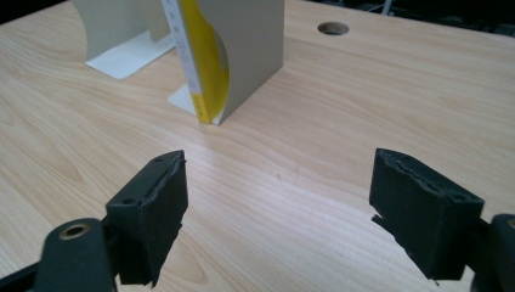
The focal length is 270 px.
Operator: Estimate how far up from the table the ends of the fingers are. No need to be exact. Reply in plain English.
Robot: To bring its tips level with the table, the hand must descend 4in.
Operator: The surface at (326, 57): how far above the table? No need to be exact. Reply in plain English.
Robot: Measured up from the table, the surface at (326, 57) is at 0in.
